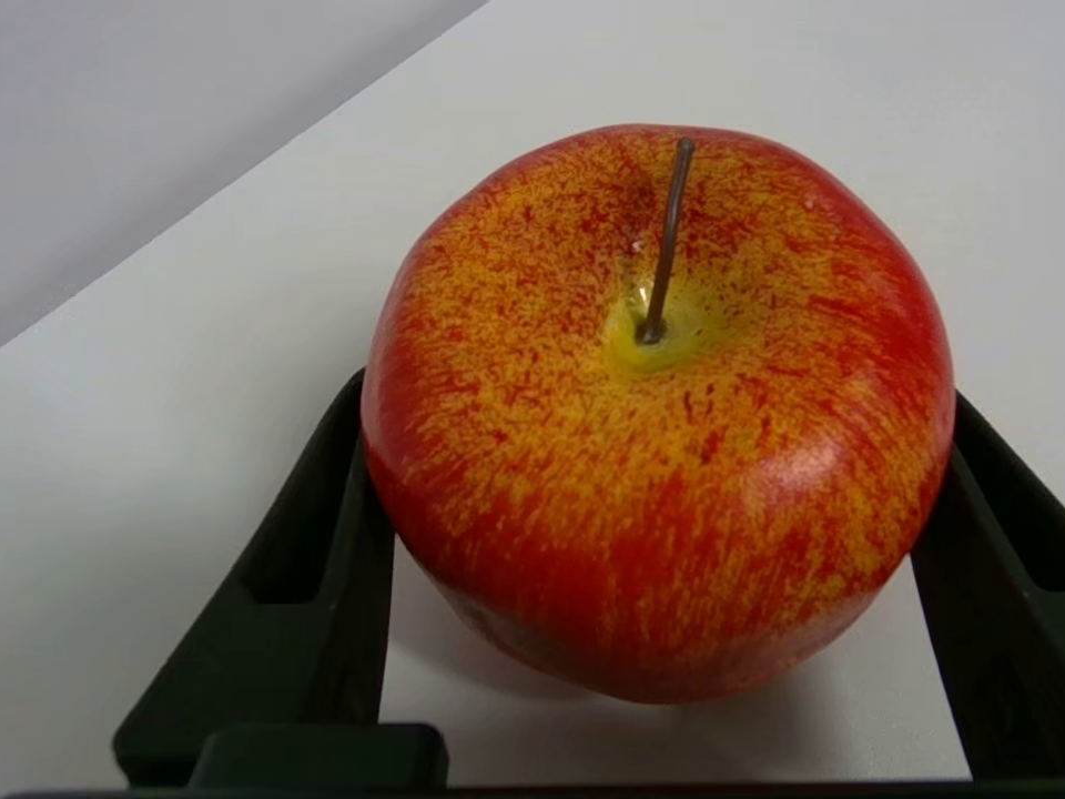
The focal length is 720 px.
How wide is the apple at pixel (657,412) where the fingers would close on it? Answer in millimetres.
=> Somewhere near 66mm.
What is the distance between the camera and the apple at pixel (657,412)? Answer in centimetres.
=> Roughly 7.4cm from the viewpoint.
